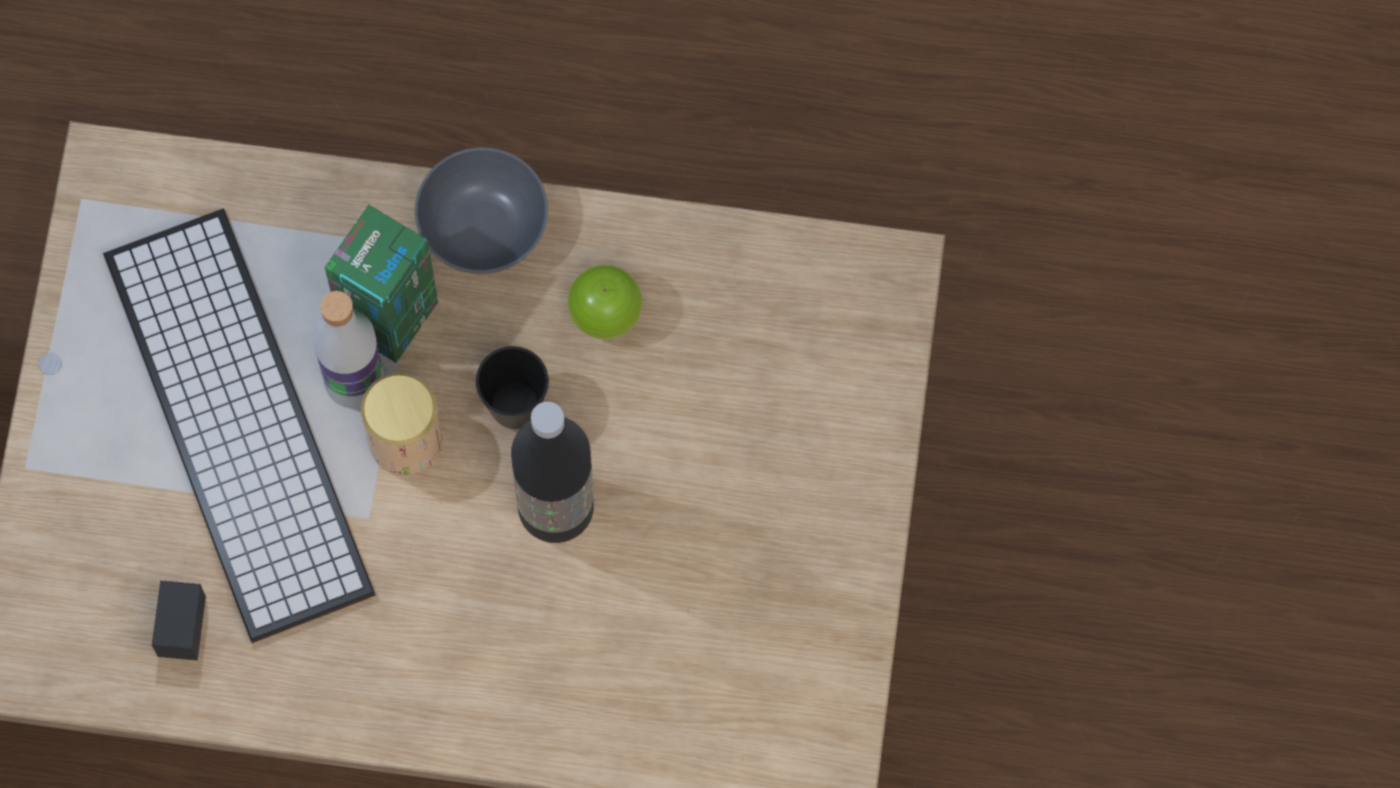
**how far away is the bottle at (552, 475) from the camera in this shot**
3.69 meters

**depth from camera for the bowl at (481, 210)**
3.99 meters

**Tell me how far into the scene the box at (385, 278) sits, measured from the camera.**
3.77 meters

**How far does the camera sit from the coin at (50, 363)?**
3.94 meters

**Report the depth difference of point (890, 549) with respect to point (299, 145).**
-1.04 meters

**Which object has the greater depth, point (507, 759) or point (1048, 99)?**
Point (1048, 99)

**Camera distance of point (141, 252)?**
3.96 meters

